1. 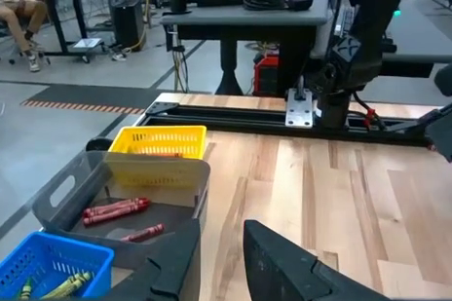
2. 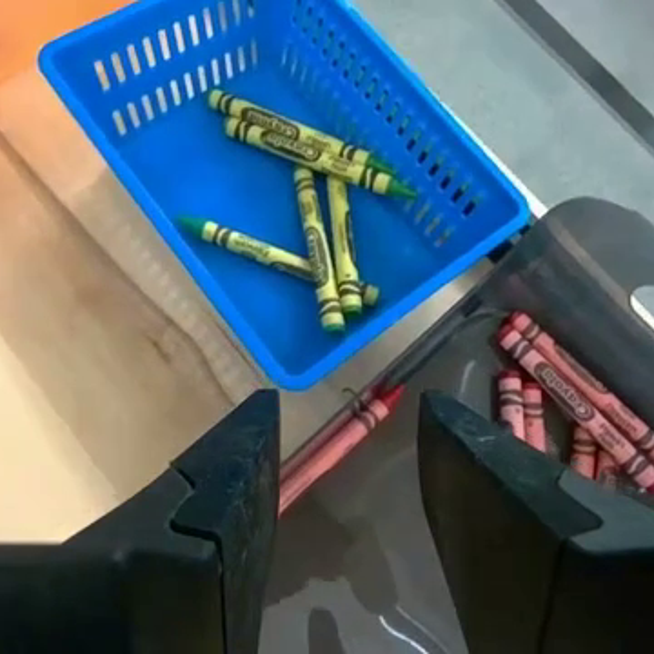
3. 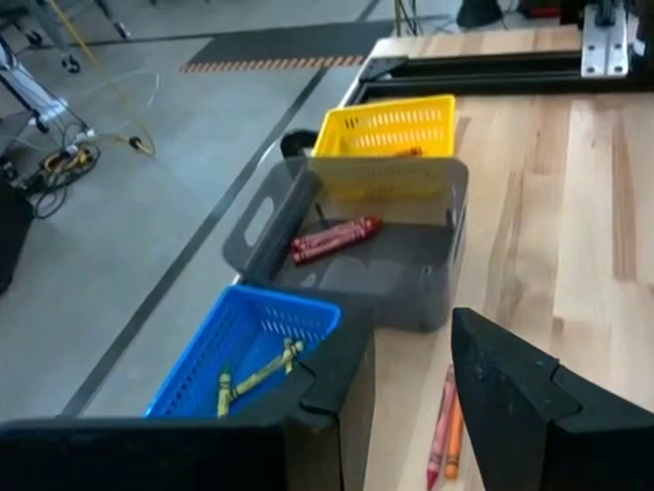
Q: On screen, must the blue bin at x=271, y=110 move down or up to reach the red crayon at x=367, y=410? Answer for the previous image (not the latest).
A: Down
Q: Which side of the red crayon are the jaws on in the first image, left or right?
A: Right
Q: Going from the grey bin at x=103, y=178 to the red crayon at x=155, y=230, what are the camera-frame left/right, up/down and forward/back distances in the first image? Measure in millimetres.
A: Right 90 mm, down 69 mm and back 72 mm
